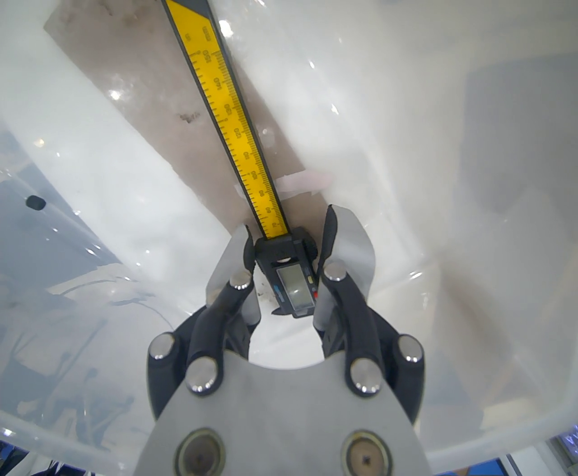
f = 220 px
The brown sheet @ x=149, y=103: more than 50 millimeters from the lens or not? yes
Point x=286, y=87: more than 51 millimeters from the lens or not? yes
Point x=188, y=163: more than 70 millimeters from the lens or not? yes
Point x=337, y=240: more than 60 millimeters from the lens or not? yes
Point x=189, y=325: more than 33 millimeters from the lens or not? yes
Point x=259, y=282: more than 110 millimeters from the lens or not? yes
